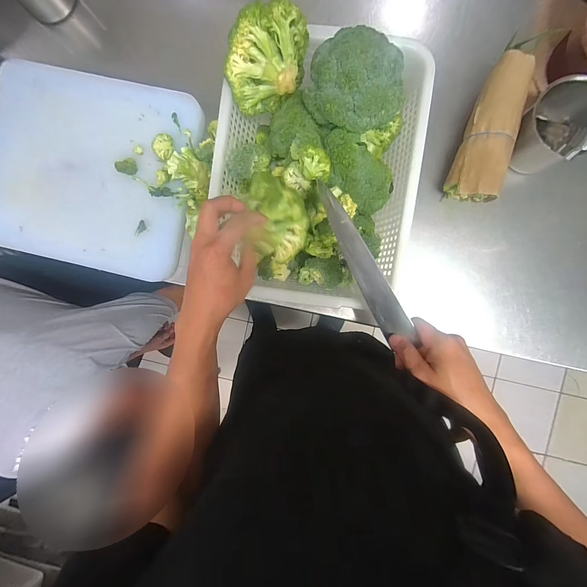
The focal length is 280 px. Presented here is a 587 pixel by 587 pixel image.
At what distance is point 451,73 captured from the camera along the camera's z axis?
50.0 centimetres

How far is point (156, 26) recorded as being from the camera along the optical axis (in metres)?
0.66

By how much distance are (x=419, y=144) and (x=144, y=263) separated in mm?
502

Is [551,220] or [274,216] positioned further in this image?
[551,220]

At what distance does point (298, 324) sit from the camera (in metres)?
1.44

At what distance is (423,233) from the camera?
1.664ft

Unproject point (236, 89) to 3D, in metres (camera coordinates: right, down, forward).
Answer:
(-0.082, -0.292, 0.405)

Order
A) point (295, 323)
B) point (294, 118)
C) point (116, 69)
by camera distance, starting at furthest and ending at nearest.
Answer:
point (295, 323) > point (116, 69) > point (294, 118)

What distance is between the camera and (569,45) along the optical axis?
454mm

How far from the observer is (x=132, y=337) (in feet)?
2.14

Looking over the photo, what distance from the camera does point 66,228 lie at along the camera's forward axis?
0.54 meters

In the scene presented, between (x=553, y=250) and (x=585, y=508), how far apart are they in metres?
1.52

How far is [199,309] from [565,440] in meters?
1.76

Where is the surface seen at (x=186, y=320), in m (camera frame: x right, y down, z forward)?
(-0.123, 0.031, 0.324)

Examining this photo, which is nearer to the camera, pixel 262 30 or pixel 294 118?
pixel 262 30

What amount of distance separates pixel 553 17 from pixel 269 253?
0.64 metres

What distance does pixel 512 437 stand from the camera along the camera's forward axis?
288mm

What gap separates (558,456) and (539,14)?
164.8 cm

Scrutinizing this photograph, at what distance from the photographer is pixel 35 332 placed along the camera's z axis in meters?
0.54

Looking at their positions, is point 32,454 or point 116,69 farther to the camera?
point 116,69

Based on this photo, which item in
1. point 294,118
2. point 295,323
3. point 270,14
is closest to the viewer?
point 270,14

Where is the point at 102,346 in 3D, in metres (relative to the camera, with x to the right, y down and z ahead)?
(-0.400, 0.112, 0.592)

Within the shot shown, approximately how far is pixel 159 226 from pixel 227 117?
0.23 metres
